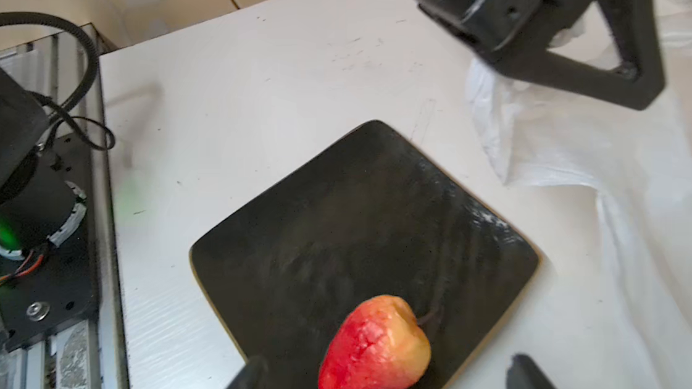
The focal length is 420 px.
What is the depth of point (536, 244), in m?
0.340
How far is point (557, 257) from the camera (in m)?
0.333
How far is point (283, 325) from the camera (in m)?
0.294
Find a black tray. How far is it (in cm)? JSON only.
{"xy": [365, 225], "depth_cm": 34.4}
